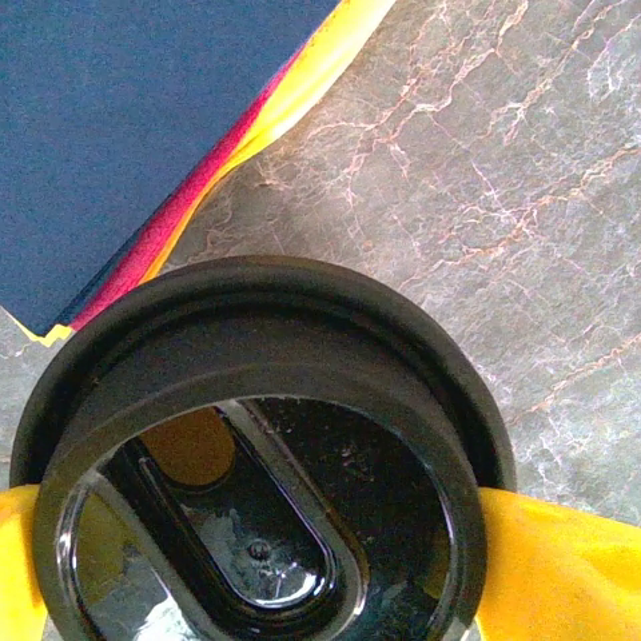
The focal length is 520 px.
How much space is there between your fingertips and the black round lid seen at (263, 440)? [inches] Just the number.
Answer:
0.9
